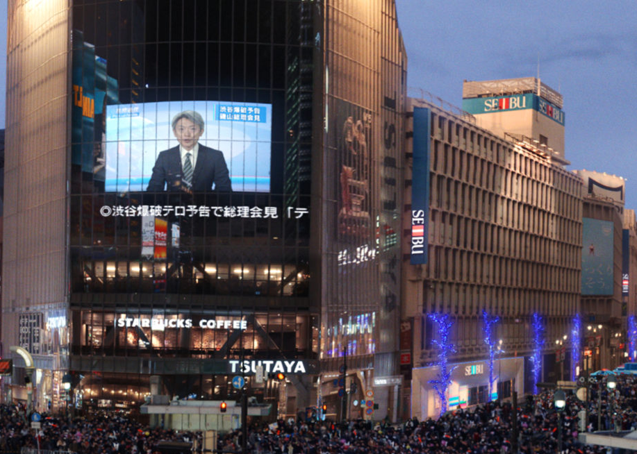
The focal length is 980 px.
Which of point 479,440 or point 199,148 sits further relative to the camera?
point 199,148

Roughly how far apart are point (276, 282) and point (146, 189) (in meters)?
11.9

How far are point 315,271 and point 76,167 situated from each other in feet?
65.1

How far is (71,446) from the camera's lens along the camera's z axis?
1942 inches

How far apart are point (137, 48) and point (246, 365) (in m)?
25.1

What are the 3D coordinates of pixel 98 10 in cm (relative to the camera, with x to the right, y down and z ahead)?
(-1689, -1664, 7468)

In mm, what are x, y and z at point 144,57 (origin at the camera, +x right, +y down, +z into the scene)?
(-13089, -12669, 73210)

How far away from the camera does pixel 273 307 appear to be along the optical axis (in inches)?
2864

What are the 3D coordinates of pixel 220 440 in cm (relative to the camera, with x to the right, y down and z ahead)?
(-502, 1094, 4962)

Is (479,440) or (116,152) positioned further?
(116,152)

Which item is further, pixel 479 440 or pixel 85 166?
pixel 85 166

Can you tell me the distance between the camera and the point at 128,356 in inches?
2829

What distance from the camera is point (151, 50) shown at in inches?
2878

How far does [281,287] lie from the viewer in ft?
240

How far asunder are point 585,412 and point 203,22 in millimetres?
38646

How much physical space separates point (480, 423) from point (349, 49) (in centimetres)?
3456

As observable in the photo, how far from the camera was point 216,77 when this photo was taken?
72.8m

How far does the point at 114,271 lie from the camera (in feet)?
240

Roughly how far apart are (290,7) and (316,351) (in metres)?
26.0

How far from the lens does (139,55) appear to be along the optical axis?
240 feet

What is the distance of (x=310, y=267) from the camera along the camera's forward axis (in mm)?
73574
